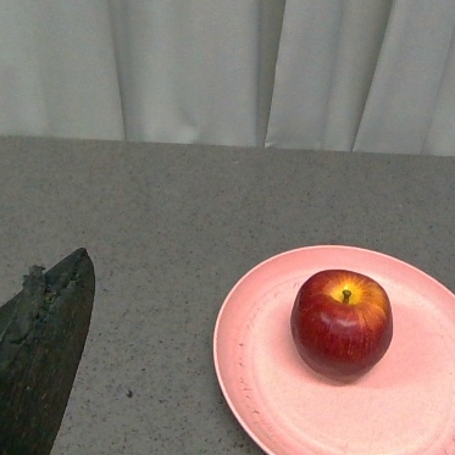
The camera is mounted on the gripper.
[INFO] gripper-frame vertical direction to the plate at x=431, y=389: down
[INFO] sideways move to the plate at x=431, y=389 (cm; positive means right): +13.7
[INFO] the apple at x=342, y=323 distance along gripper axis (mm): 170
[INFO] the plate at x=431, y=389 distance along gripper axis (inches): 6.6
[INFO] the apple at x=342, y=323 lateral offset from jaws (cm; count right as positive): +5.9
